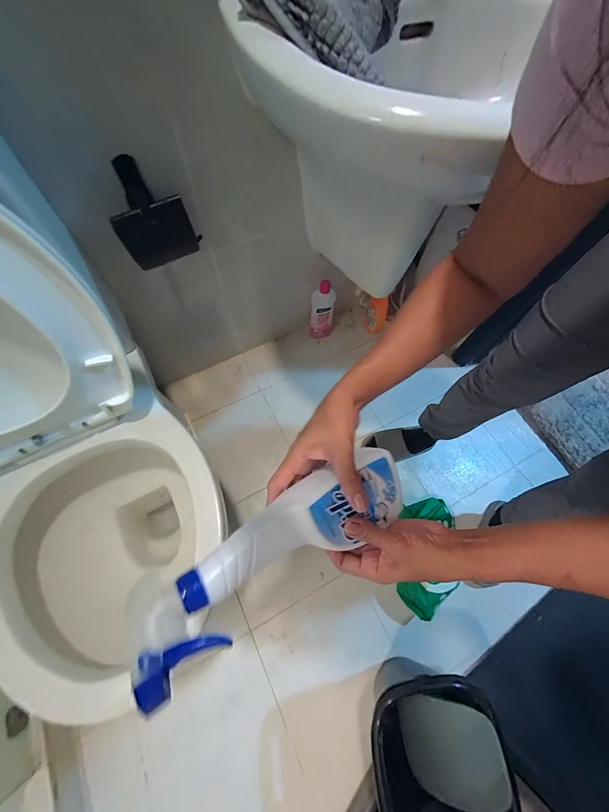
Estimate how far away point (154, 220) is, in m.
0.490
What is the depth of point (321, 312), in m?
0.961
